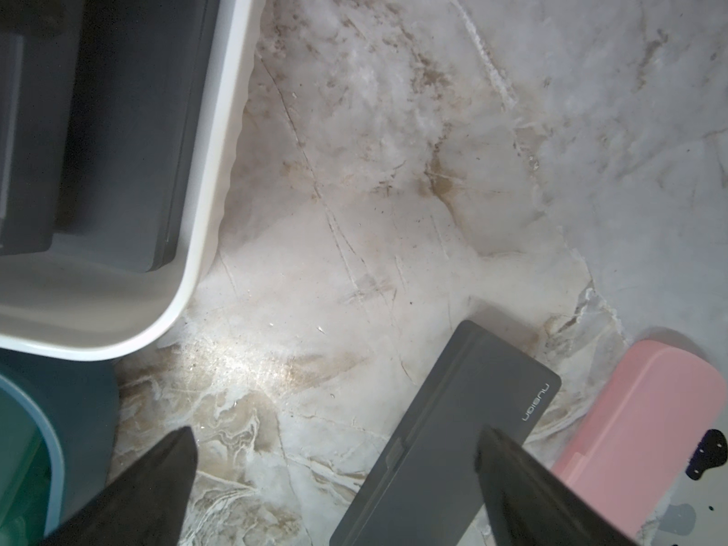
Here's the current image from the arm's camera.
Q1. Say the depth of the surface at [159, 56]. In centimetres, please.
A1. Estimated at 13.9 cm.

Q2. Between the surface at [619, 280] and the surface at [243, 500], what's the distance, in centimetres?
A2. Best guess: 30.9 cm.

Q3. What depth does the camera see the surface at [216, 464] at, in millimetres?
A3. Roughly 208 mm from the viewpoint.

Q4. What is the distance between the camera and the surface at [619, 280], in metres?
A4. Roughly 0.237 m from the viewpoint.

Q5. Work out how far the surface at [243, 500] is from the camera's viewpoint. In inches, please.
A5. Close to 8.5 in.

